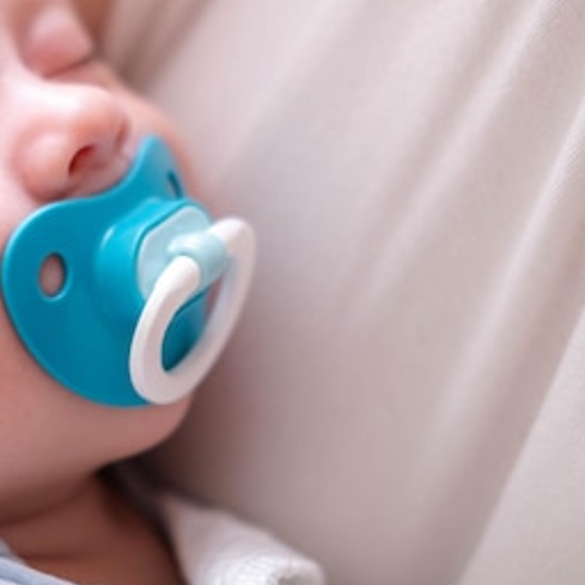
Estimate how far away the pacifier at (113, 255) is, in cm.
32.0
